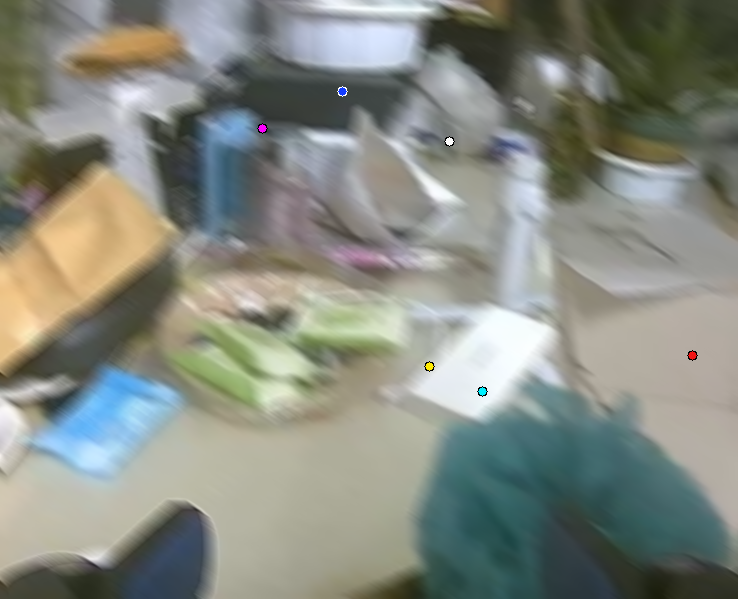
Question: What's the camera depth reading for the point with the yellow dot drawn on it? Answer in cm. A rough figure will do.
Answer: 74 cm

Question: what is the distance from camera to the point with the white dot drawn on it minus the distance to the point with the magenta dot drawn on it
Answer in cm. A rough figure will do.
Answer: 30 cm

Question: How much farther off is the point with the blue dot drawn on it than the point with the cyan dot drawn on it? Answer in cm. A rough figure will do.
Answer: 34 cm

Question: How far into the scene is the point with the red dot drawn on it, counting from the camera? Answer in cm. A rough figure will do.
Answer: 152 cm

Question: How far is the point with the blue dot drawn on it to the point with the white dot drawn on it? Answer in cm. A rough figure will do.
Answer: 34 cm

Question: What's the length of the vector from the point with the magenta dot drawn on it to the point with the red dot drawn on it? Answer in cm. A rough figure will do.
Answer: 96 cm

